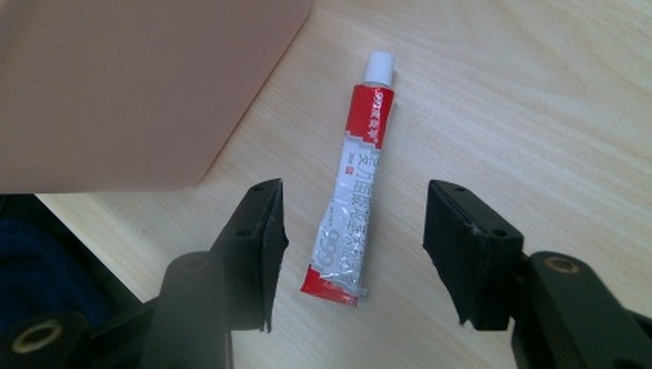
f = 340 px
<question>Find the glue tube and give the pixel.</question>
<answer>(349,192)</answer>
